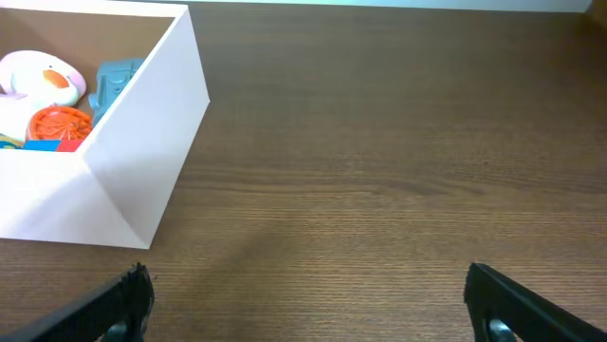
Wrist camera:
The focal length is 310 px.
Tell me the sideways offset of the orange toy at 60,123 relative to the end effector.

19.5 cm to the left or so.

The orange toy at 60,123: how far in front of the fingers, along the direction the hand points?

The orange toy at 60,123 is 16.6 cm ahead.

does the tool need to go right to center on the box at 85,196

No

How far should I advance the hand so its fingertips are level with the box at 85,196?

About 8.0 cm, forward only.

